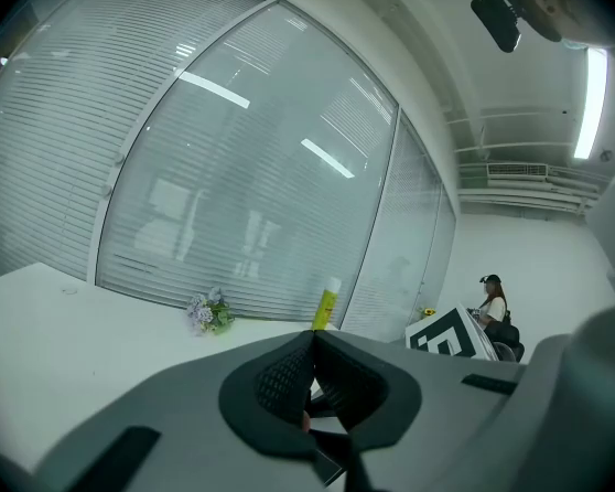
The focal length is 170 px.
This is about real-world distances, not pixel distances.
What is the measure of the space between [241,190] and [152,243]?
0.326 metres

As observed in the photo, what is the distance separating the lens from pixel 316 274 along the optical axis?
73.4 cm

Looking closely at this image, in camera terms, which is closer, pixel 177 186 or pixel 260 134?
pixel 177 186

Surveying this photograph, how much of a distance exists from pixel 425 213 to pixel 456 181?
5.358 ft

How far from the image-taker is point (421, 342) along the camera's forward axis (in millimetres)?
112

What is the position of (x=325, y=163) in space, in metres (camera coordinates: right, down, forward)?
(0.079, -0.360, 0.688)

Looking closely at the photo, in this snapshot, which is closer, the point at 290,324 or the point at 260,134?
the point at 260,134

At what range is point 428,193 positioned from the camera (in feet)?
4.454

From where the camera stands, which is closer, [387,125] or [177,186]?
[177,186]

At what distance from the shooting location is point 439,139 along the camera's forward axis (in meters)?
1.491

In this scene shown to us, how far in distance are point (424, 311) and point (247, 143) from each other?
2.304 m

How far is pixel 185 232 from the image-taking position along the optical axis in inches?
17.50

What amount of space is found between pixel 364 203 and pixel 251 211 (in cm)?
58.2

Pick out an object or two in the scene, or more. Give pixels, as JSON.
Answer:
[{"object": "person", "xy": [494, 303]}]

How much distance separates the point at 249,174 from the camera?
528 mm

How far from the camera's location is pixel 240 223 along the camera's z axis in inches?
21.06

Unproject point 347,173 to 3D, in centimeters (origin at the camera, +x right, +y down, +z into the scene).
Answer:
(19.4, -35.1, 76.2)

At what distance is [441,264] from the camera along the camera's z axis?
187.3 centimetres
